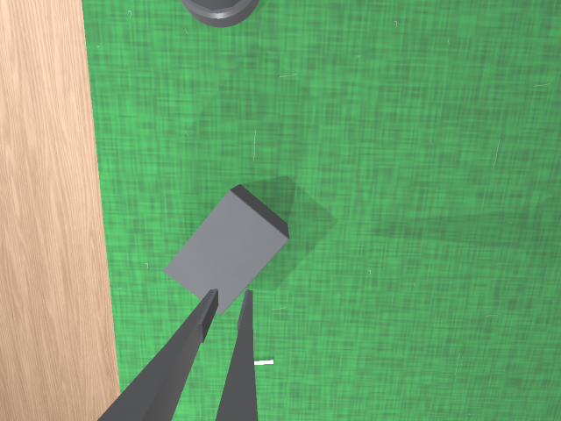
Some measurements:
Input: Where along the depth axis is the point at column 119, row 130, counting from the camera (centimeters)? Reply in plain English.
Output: Looking through the camera, the point at column 119, row 130 is about 28.5 centimetres away.
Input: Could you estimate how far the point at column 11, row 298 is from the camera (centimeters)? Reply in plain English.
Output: The camera sees the point at column 11, row 298 at a depth of 107.3 centimetres.
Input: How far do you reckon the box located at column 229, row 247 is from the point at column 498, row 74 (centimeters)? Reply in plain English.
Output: The 3D distance between the box located at column 229, row 247 and the point at column 498, row 74 comes to 33.8 centimetres.
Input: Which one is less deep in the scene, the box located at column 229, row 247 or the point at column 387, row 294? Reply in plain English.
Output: Between the point at column 387, row 294 and the box located at column 229, row 247, the nearer to the camera turns out to be the box located at column 229, row 247.
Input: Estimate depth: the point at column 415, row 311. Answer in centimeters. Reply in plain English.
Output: The distance between the lens and the point at column 415, row 311 is 32.7 centimetres.
